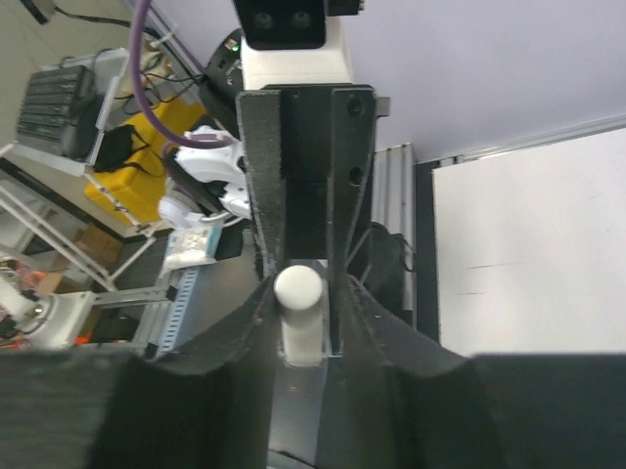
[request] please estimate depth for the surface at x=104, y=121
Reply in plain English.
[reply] The distance between the lens and the surface at x=104, y=121 is 21.2 inches.
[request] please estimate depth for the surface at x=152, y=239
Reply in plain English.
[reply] The distance between the lens and the surface at x=152, y=239 is 94.0 inches.
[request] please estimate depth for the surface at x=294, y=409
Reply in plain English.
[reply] The distance between the lens and the surface at x=294, y=409 is 21.5 inches.
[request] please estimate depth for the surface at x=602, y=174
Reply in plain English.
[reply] The distance between the lens and the surface at x=602, y=174 is 21.0 inches.
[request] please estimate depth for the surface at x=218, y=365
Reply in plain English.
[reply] The distance between the lens and the surface at x=218, y=365 is 2.6 inches.
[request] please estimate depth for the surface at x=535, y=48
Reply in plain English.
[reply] The distance between the lens and the surface at x=535, y=48 is 21.8 inches.
